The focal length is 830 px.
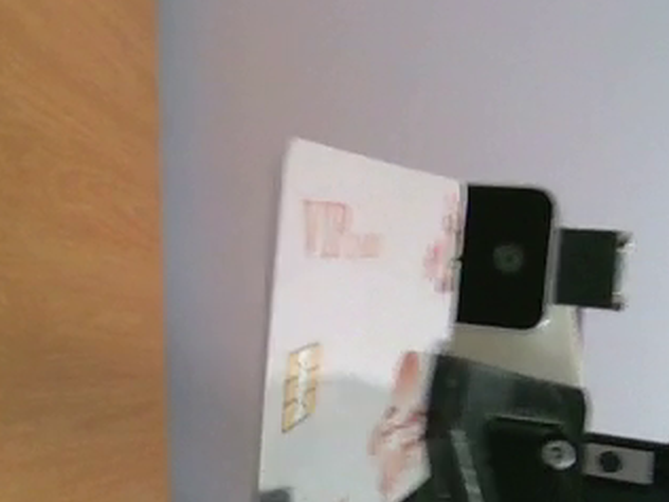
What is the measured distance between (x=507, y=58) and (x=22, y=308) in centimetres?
53.0

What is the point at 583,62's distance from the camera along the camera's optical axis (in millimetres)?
825

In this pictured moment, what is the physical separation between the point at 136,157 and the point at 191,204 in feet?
0.33

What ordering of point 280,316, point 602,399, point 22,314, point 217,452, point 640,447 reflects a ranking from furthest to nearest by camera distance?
1. point 217,452
2. point 602,399
3. point 22,314
4. point 640,447
5. point 280,316

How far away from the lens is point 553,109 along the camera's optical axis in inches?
32.43

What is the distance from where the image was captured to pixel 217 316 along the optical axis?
0.84 meters

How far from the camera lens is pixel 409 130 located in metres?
0.85

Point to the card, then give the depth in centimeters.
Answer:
(360, 333), 11.3 centimeters

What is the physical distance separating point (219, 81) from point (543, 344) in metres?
0.71

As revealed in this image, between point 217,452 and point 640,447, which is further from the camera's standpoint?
point 217,452

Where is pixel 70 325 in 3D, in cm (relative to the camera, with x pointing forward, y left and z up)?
(62.6, 20.5, -5.7)

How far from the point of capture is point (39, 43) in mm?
618

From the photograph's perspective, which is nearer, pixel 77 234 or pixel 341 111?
pixel 77 234

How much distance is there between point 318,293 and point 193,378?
76.2 centimetres

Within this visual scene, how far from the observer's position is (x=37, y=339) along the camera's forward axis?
1.884 ft

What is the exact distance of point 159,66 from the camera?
900 millimetres

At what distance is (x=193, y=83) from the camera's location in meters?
0.89

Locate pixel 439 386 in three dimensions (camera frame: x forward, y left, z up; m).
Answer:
(0.146, -0.018, -0.024)
